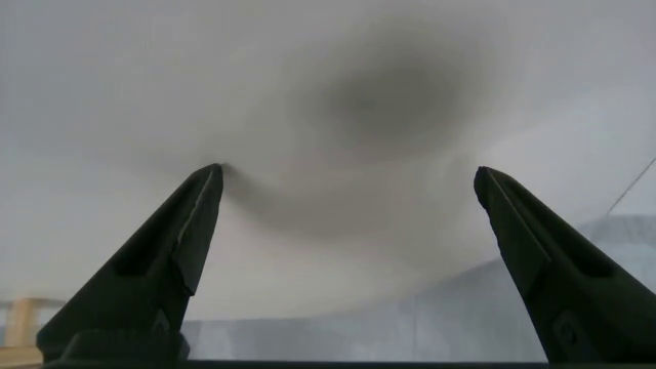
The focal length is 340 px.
* **viewer distance to the surface at x=507, y=316:** 55.3 cm
* **viewer distance to the surface at x=462, y=335:** 57.9 cm
* **viewer distance to the surface at x=514, y=300:** 55.5 cm
* **viewer distance to the surface at x=506, y=293:** 56.3 cm
* **viewer distance to the surface at x=482, y=354:** 55.3 cm
